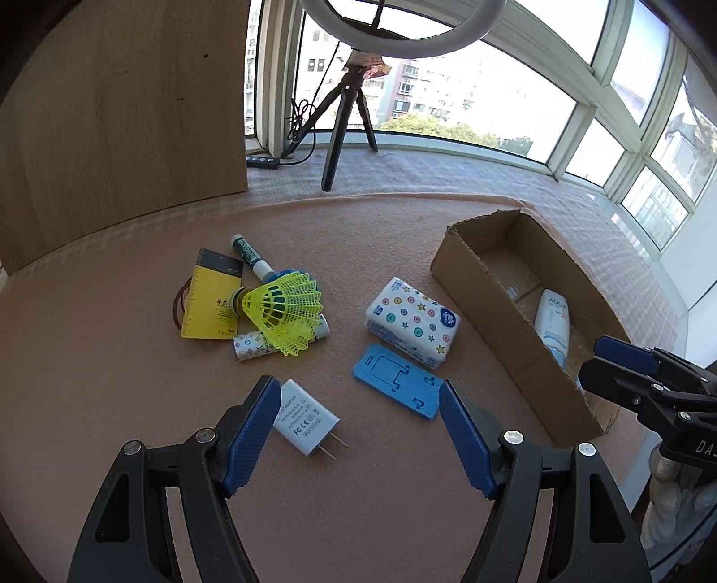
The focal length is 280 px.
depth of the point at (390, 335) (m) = 0.230
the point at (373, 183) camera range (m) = 0.407
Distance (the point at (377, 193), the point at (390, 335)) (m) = 0.239
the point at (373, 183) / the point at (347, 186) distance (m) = 0.047
